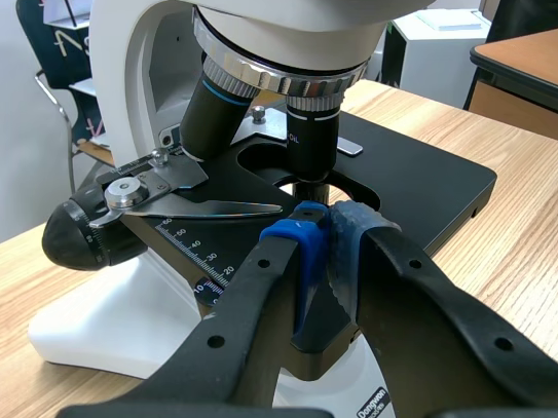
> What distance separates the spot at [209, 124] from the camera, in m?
~0.162 m
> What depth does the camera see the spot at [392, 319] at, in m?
~0.096 m
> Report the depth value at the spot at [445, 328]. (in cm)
~7.4 cm
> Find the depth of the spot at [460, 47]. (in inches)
~66.7 in
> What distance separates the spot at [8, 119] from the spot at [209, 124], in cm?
~132.6 cm
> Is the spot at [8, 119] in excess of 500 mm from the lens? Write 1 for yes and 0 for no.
1
